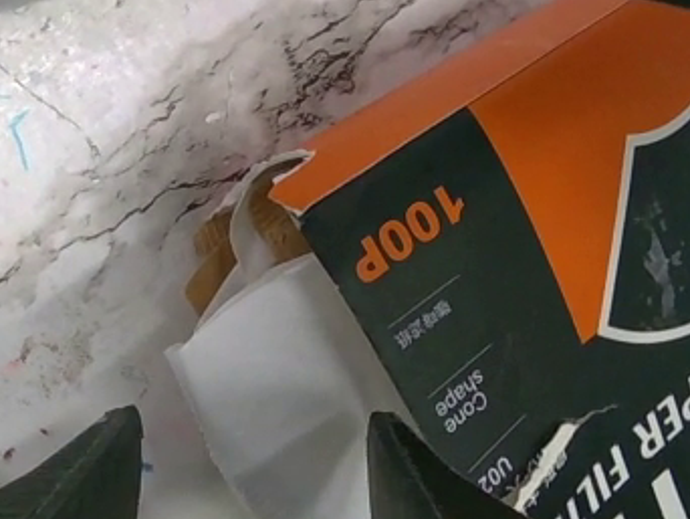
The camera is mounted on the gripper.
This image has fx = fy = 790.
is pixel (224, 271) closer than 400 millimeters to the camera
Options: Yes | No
Yes
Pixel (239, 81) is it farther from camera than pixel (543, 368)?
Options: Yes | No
Yes
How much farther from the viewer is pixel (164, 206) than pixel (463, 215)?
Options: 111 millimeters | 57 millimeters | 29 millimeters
29 millimeters
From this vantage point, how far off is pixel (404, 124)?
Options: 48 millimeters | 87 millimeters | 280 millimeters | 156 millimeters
156 millimeters
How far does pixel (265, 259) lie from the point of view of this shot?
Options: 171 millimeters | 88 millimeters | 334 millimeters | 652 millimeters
171 millimeters
